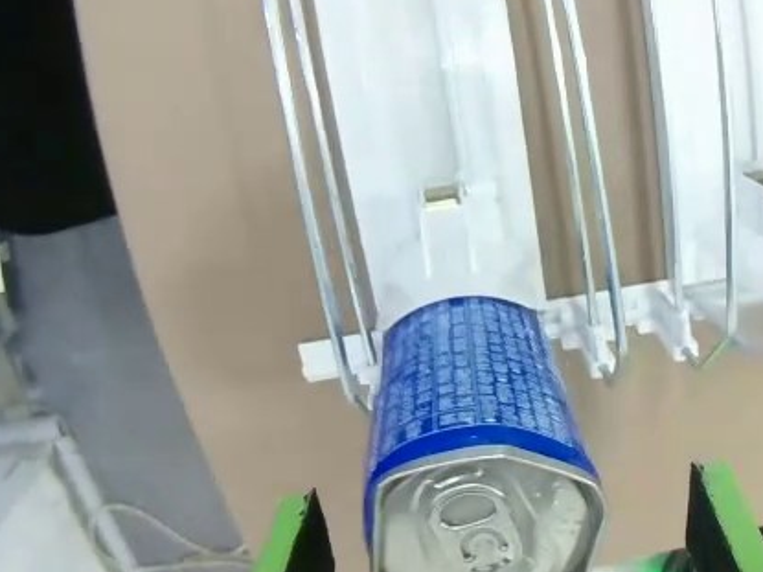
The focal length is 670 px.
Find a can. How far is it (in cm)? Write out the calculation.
Location: (484, 503)
Edge pixels: (368, 461), (591, 461)
Apparent size = 591 - 368 = 223 px
Physical size ≈ 4.5 cm
Distance = focal length * physical size / apparent size = 670 * 4.5 / 223 = 13.5 cm
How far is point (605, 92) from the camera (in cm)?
23.5
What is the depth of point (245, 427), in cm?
27.7
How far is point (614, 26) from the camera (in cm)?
22.6
